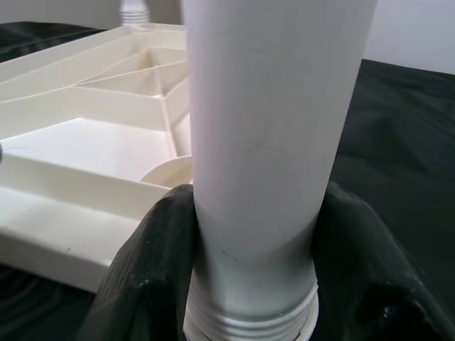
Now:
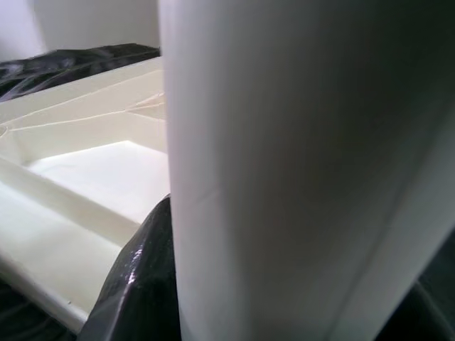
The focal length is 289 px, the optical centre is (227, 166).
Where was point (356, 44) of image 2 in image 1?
out of view
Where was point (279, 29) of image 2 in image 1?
out of view
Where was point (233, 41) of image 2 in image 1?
out of view
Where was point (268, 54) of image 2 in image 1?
out of view
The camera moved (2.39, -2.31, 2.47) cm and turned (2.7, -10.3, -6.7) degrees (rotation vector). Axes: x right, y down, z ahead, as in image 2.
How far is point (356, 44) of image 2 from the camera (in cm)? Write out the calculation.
In image 1: out of view, so can't triangulate
Depth ≈ 4.5 cm
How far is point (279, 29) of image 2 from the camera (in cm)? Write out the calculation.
In image 1: out of view, so can't triangulate
Depth ≈ 4.7 cm
